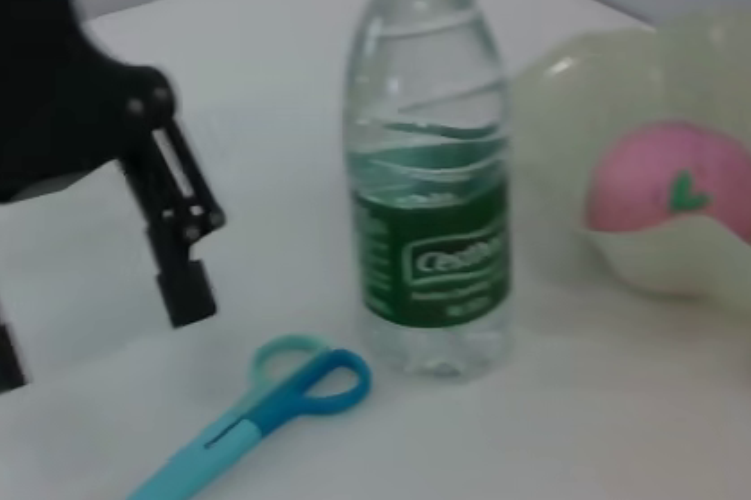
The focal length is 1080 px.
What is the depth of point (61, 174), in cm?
31.3
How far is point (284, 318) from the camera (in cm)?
47.2
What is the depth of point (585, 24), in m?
0.691
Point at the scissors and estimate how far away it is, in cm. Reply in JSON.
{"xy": [273, 402], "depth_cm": 41.3}
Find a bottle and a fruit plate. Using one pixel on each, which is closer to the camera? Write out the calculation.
Bottle: at (425, 106), depth ~ 34.9 cm
Fruit plate: at (728, 72), depth ~ 53.0 cm
Depths: 34.9 < 53.0
Closer: bottle
